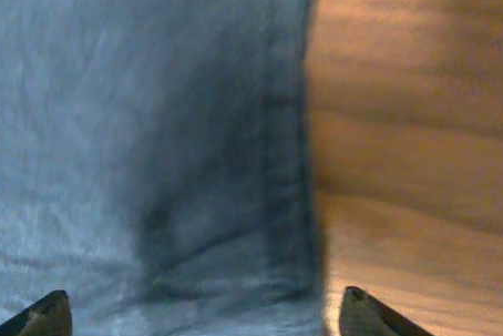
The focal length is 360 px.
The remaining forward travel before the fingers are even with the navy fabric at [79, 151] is 6 cm.
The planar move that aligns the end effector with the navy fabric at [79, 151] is 5 cm left and 3 cm up.
